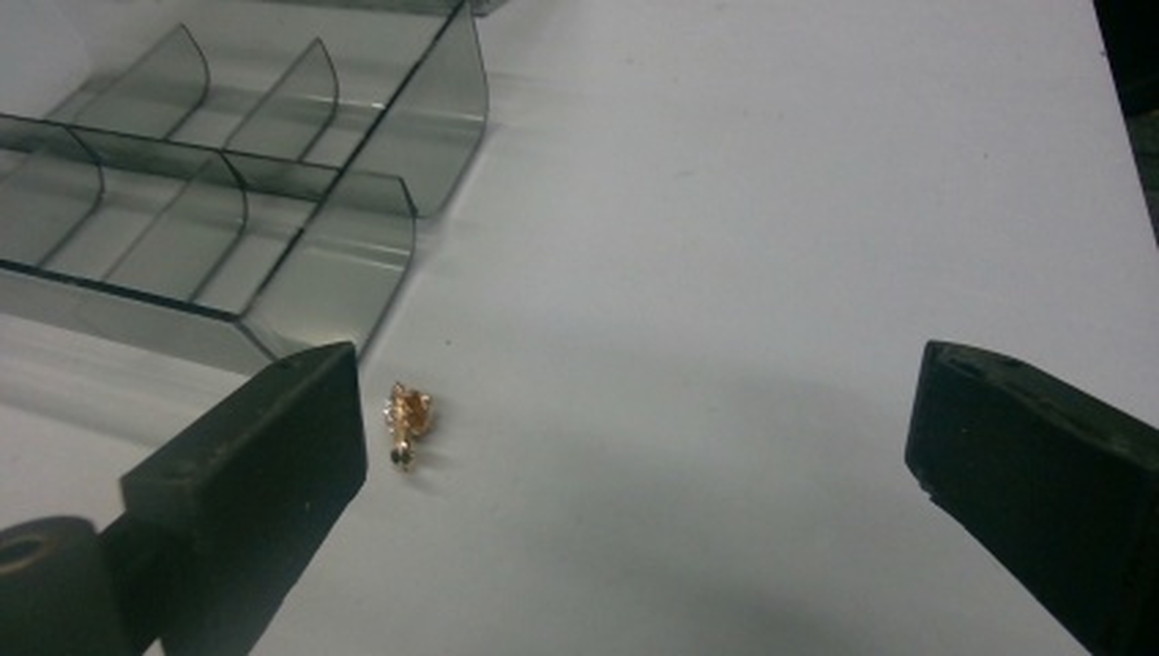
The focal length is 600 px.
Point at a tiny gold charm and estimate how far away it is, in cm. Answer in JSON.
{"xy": [408, 411], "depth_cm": 14.6}
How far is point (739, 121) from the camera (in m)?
0.206
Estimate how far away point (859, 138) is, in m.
0.198
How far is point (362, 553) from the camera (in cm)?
13.5
